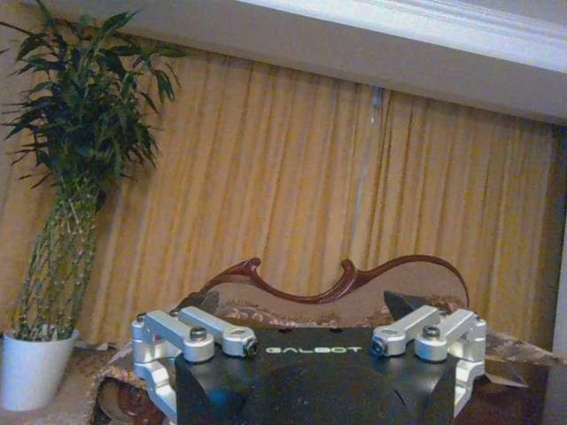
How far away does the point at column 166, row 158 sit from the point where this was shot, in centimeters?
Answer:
Approx. 255.1 centimeters.
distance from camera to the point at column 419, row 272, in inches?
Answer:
Approx. 83.1 inches.
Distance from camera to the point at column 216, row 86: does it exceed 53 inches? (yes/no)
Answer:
Yes.
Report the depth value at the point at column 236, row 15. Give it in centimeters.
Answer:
Approx. 201.6 centimeters.
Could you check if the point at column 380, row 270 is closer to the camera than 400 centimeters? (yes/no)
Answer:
Yes.
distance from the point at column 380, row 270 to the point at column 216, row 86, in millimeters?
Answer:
Approx. 1775 millimeters.
